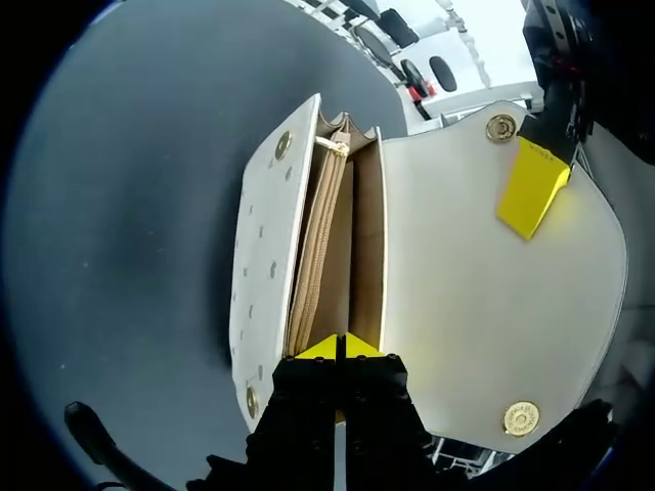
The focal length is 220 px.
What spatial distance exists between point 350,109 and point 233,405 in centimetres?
43.7

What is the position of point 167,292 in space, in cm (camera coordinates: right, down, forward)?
(-13.6, 3.0, 13.0)

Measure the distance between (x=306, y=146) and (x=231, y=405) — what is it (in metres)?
0.23

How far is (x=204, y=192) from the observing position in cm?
15.5

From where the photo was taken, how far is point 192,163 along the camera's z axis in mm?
145

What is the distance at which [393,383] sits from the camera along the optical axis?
6.5 centimetres

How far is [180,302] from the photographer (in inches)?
5.43

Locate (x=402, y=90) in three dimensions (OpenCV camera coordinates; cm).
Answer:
(92.4, -238.0, 239.5)

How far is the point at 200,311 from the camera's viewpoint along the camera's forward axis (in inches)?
5.90

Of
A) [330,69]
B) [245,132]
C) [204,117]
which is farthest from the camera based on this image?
[330,69]

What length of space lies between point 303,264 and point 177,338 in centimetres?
13.9

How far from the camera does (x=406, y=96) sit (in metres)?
2.47

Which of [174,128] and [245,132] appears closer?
[174,128]

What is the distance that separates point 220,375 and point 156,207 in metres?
0.16

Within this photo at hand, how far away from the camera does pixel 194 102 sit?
135 millimetres

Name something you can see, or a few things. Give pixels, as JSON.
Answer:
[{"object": "zipper", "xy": [319, 247]}]

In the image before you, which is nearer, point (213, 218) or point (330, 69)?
point (213, 218)

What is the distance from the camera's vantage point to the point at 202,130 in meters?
0.15
